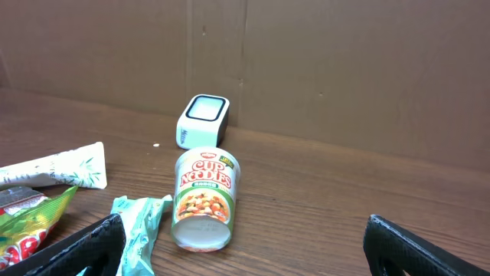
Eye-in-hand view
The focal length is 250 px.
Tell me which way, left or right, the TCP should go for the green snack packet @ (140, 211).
Looks like left.
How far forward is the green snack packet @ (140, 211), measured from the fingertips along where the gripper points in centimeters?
I'd say 16.4 cm.
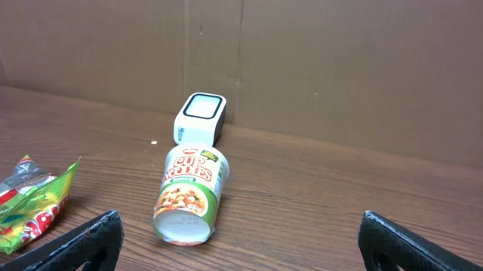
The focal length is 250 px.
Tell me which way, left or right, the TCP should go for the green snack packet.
Looks like left.
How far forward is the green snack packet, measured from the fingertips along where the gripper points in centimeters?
I'd say 13.9 cm.
